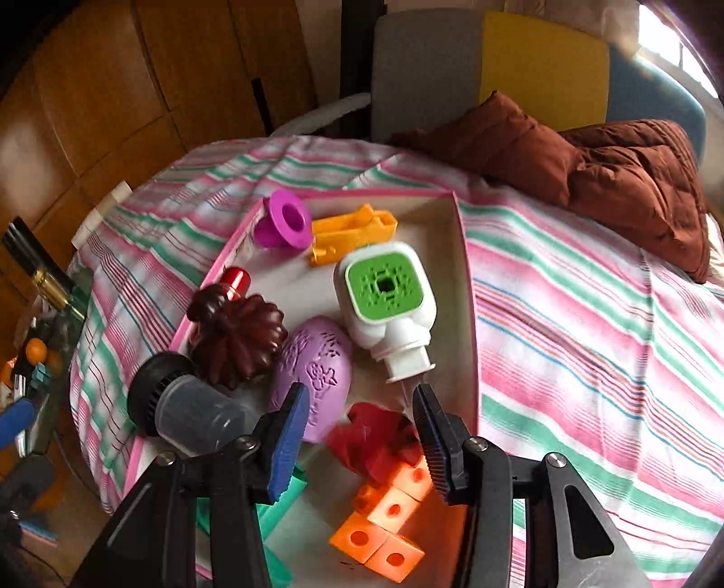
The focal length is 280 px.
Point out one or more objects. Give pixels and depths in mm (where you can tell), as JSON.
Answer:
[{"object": "brown pumpkin", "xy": [240, 335], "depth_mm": 145}, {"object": "purple egg", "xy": [317, 376], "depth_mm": 136}, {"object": "grey-black cylinder", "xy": [181, 407], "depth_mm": 115}, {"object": "brown quilt", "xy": [611, 168]}, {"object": "pink-rimmed tray", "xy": [466, 281], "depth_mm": 161}]

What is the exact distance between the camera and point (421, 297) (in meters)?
0.14

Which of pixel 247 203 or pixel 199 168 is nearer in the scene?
pixel 247 203

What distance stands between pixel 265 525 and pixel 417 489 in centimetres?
7.4

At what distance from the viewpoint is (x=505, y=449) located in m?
0.12

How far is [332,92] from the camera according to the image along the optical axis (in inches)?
40.77

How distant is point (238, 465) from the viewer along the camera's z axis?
65 millimetres

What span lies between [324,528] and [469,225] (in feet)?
0.85

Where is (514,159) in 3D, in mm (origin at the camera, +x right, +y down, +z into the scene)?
(168, -170, 233)

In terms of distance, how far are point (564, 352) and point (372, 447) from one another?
146 millimetres

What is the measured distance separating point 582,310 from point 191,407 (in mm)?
272

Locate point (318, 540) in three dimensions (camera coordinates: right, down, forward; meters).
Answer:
(-0.022, 0.117, 0.109)

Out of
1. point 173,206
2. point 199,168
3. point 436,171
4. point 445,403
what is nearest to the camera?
point 445,403

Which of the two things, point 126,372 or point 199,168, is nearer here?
point 126,372

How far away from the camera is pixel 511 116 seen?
0.21m

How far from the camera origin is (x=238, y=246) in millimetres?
224

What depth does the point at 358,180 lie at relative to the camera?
0.29 metres

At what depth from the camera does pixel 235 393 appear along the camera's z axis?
0.487 ft
